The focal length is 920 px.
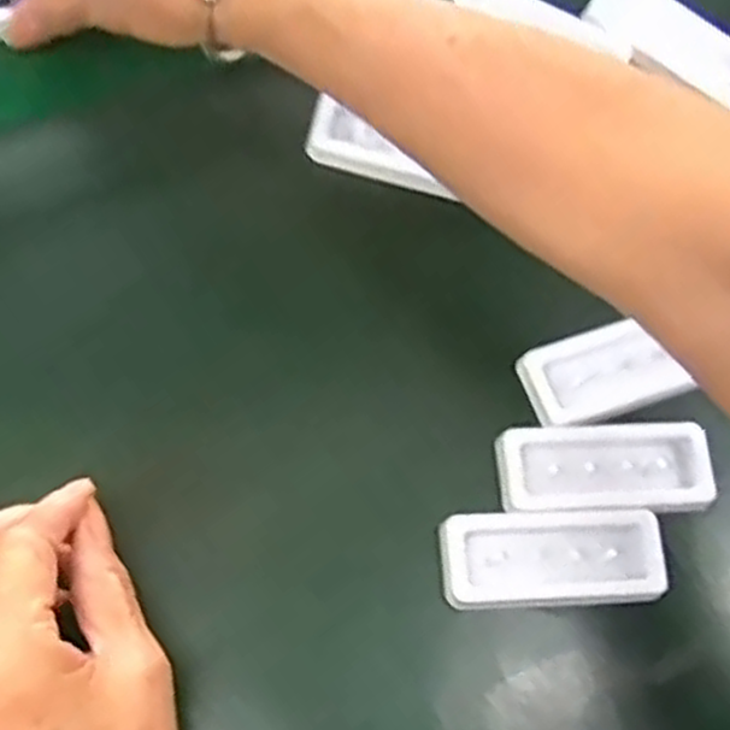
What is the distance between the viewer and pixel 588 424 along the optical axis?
38.6 centimetres

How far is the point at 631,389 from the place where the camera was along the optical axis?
0.39 meters

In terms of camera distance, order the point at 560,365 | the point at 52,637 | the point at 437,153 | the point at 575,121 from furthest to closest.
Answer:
the point at 560,365 > the point at 437,153 > the point at 575,121 > the point at 52,637

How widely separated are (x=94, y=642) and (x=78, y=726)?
0.03 m

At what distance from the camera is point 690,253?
0.29 m

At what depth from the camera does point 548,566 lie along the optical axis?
1.181ft

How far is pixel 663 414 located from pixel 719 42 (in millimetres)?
195

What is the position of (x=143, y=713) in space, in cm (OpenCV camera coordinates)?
(-6.8, 10.8, 27.4)

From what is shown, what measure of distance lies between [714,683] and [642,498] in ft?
0.28

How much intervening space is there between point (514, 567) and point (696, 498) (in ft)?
0.27

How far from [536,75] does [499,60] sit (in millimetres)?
17

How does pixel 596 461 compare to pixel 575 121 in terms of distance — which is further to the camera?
pixel 596 461

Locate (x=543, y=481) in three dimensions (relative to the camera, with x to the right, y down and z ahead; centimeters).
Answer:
(7.3, 4.8, 37.5)

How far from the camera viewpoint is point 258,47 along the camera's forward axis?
1.245ft

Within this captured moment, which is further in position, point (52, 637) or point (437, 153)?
point (437, 153)

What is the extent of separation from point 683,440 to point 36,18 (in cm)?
33.8

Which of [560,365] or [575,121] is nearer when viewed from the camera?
[575,121]

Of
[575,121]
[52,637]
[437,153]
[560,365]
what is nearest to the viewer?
[52,637]

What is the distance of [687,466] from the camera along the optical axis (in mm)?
382

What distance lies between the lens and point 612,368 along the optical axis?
388 mm

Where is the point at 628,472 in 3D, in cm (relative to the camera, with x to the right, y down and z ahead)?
(10.8, 4.5, 37.9)

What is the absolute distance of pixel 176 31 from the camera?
1.291ft

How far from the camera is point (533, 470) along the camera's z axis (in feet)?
1.23
